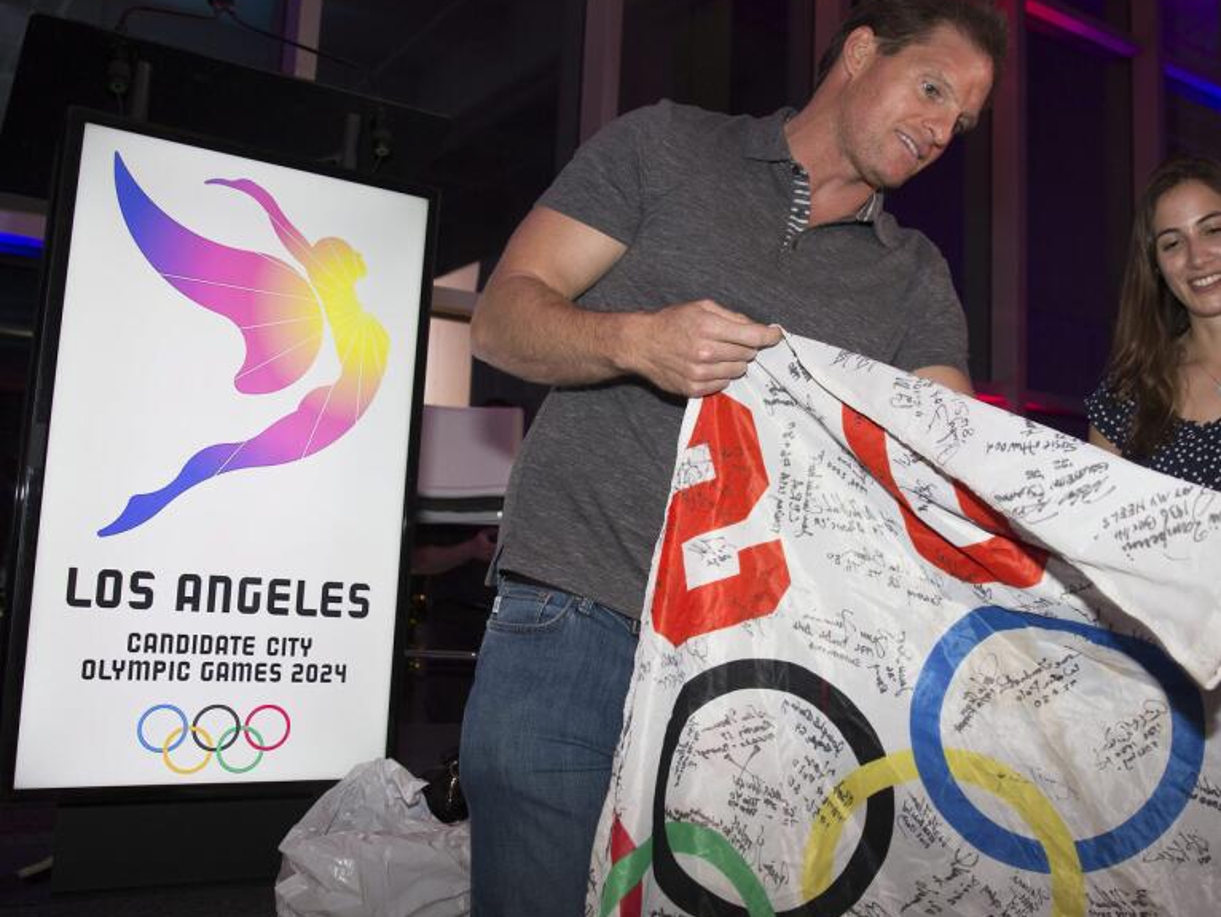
hey which is further back, the white plastic bag on floor at pixel (x=370, y=861) or the gray polo shirt at pixel (x=687, y=255)
the white plastic bag on floor
What would you say the width of the gray polo shirt at pixel (x=687, y=255) is?
1.9 feet
What is the distance between the camera and the illuminated sign at pixel (x=217, y=471)?
8.4 feet
From the image, estimate how long the illuminated sign at pixel (x=217, y=471) really is.
3.9 feet
Let me know whether the illuminated sign at pixel (x=217, y=471) exceeds 5 feet in width. Answer yes or no.
no
